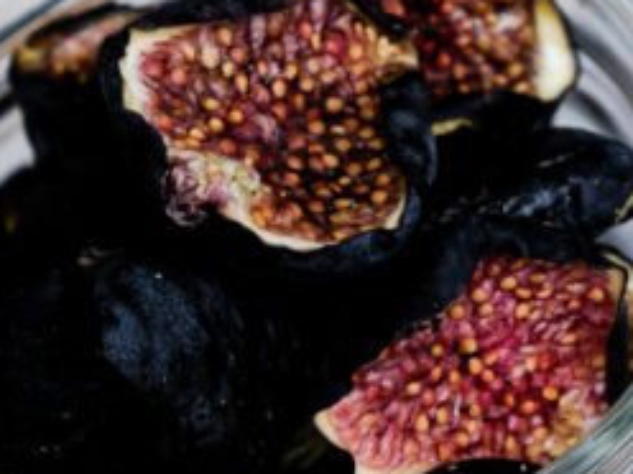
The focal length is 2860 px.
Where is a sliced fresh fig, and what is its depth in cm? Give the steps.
Location: (276, 123)
Endpoints: (116, 34), (419, 207)
Size in the image = sqrt((419 - 116)^2 + (207 - 34)^2) = 349 px
Physical size: about 2.9 cm
Depth = focal length * physical size / size in the image = 2860 * 2.9 / 349 = 23.8 cm
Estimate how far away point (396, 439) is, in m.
0.227
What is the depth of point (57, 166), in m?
0.248
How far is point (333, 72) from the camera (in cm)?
24.3
